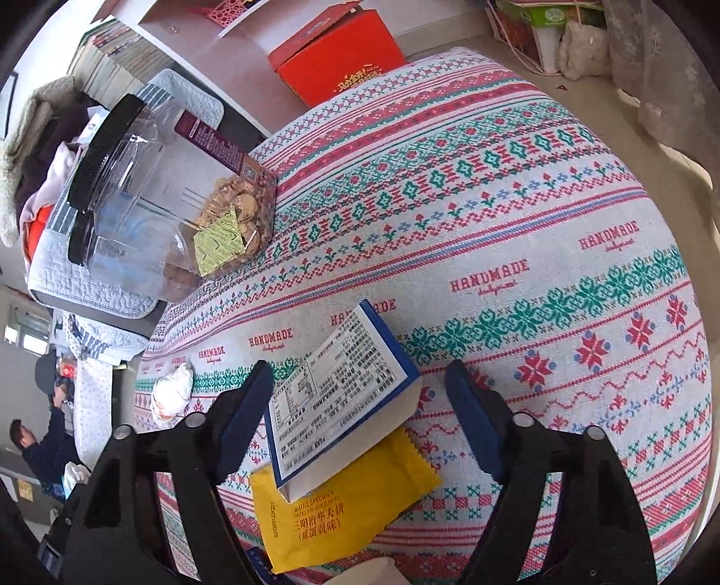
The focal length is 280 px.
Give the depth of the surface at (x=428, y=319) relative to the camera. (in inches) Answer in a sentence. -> From the look of it, the surface at (x=428, y=319) is 5.2in from the camera.
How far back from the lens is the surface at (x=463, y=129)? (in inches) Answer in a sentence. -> From the look of it, the surface at (x=463, y=129) is 6.0in from the camera.
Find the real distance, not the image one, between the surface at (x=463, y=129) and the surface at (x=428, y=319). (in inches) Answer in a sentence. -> From the surface at (x=463, y=129) to the surface at (x=428, y=319) it is 5.0in.
